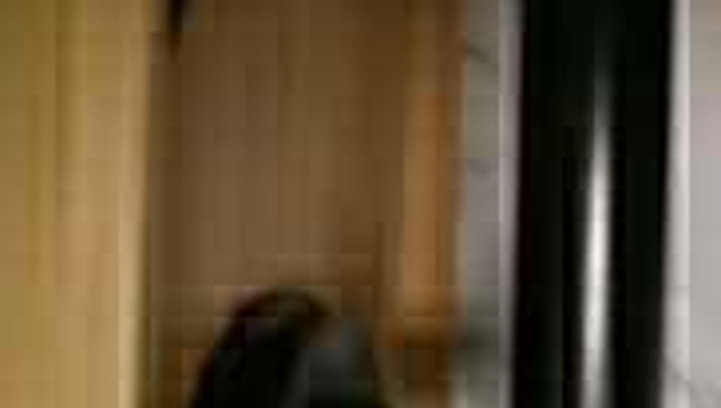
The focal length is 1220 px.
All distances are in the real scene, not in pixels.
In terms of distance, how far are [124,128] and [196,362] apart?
3.9cm

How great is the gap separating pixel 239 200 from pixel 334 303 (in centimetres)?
4.2

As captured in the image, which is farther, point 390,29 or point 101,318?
point 390,29

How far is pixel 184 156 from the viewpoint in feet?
0.497

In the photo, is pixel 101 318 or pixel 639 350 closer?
pixel 101 318

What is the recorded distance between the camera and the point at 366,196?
0.702 ft

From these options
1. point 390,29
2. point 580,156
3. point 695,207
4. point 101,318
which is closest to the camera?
point 101,318

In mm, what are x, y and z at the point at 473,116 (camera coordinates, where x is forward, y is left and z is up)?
(251, -23, 18)

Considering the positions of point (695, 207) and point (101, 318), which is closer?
point (101, 318)

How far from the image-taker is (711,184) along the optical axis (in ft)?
0.785

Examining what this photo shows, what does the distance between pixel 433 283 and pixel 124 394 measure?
0.116m

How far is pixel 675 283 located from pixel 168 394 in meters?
0.126

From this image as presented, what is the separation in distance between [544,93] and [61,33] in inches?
2.38

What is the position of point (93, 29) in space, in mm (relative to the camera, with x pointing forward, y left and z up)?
(135, 28, 19)

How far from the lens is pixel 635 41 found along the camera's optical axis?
0.512 feet

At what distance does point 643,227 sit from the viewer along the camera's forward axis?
6.22 inches

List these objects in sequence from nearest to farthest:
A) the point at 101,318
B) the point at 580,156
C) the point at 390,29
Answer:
the point at 101,318, the point at 580,156, the point at 390,29

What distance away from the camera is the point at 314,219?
19.5 centimetres

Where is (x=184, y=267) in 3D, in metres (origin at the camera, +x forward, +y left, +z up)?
(0.153, 0.021, -0.007)

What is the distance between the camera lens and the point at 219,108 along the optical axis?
0.529 ft

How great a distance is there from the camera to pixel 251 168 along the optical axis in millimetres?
172

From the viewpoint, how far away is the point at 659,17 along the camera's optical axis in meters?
0.157
